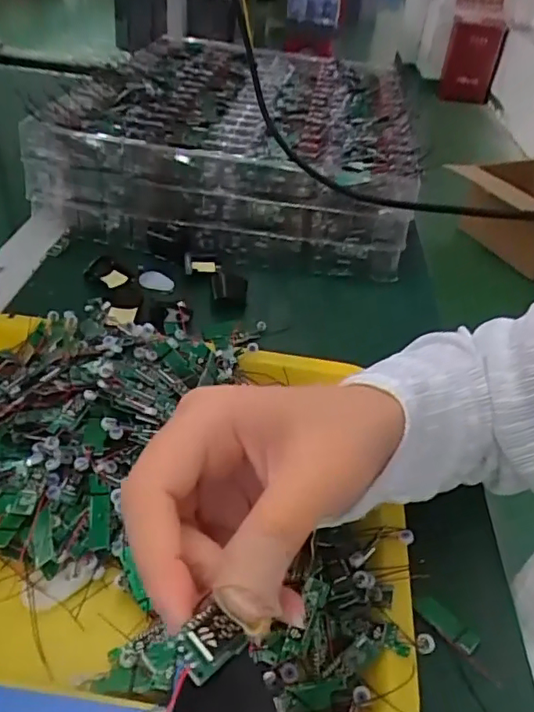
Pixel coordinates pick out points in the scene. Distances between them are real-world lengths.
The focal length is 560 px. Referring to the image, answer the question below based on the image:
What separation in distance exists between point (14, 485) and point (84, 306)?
0.686 feet

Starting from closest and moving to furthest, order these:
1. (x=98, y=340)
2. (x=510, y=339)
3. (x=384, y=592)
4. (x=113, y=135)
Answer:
(x=384, y=592)
(x=510, y=339)
(x=98, y=340)
(x=113, y=135)

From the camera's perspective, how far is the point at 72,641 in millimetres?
276

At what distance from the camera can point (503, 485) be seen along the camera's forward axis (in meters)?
0.355

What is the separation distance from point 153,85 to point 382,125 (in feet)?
0.949

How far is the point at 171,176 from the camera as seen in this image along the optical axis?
54.8 centimetres

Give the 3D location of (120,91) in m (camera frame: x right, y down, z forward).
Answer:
(-0.178, -0.321, 0.672)

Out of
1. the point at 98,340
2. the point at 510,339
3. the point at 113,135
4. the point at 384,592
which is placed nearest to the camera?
the point at 384,592

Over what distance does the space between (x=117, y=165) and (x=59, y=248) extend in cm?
10.3

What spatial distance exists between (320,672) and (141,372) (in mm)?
202

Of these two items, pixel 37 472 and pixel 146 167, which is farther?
pixel 146 167

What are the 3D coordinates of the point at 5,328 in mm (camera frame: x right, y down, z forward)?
(-202, -21, 430)

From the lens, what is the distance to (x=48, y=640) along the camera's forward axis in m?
0.275

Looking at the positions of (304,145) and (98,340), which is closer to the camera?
(98,340)

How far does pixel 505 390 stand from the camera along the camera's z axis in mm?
309

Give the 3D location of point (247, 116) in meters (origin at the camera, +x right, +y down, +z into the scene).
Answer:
(-0.023, -0.286, 0.665)

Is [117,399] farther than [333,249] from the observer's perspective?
No

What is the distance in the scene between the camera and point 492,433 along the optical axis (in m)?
0.324

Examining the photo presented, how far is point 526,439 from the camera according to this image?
310mm

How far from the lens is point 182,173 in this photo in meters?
0.553

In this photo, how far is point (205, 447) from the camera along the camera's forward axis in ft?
0.554

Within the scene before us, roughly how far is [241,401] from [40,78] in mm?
1273

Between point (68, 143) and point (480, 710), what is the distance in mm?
562
